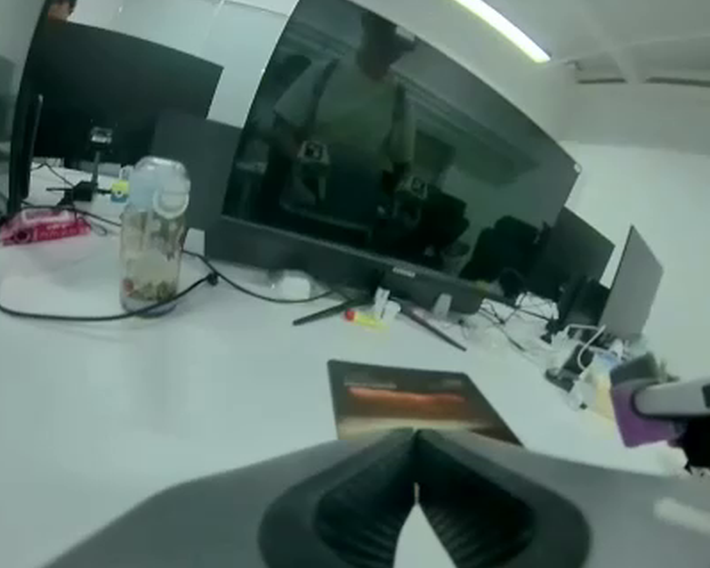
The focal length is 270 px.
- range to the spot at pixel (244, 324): 37.0 cm
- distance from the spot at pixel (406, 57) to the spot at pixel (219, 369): 47.4 cm
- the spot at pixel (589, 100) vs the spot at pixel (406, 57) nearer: the spot at pixel (406, 57)
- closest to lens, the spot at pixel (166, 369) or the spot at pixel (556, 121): the spot at pixel (166, 369)
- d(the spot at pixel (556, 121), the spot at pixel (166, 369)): 445.7 cm
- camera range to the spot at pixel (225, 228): 50.2 cm
